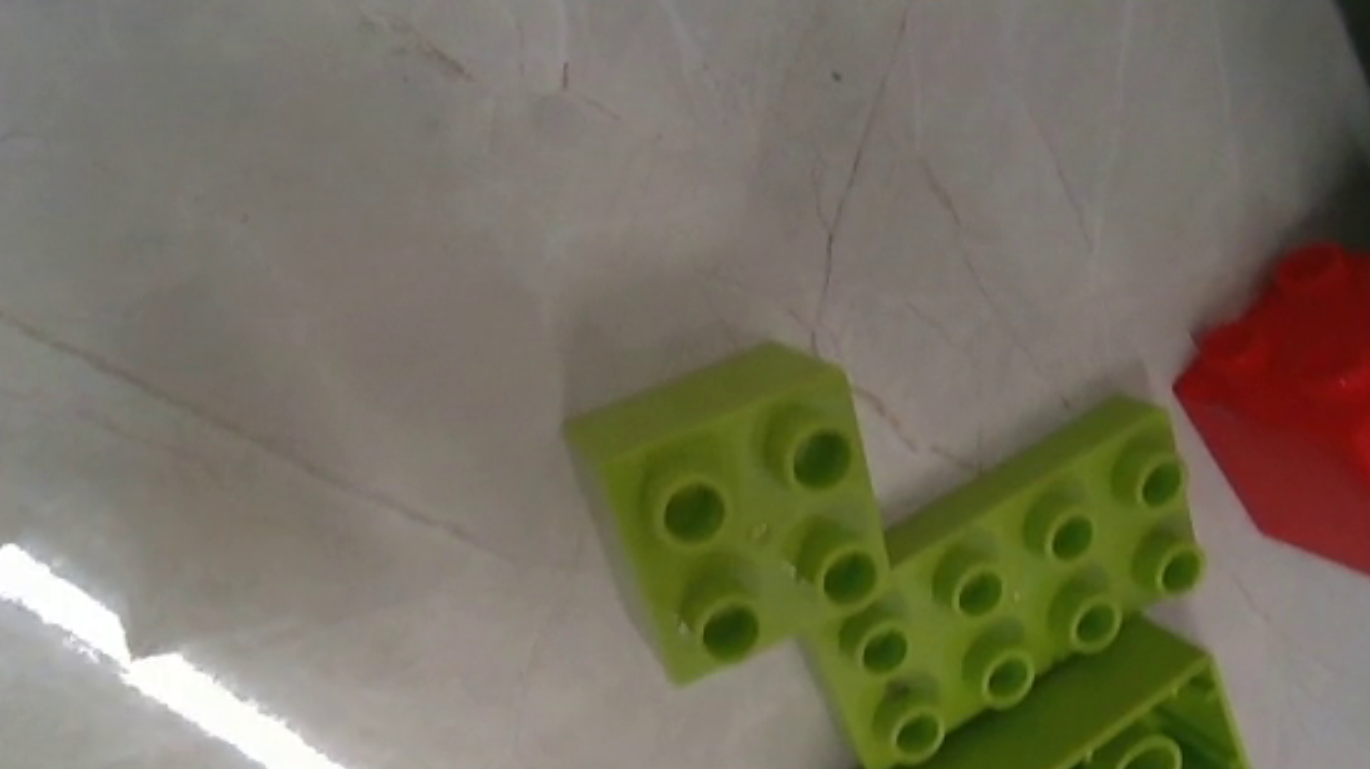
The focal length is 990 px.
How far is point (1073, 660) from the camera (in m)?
0.154
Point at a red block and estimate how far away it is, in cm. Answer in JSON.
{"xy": [1341, 404], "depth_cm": 13.1}
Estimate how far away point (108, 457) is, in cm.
11.2
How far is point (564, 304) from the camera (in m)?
0.122
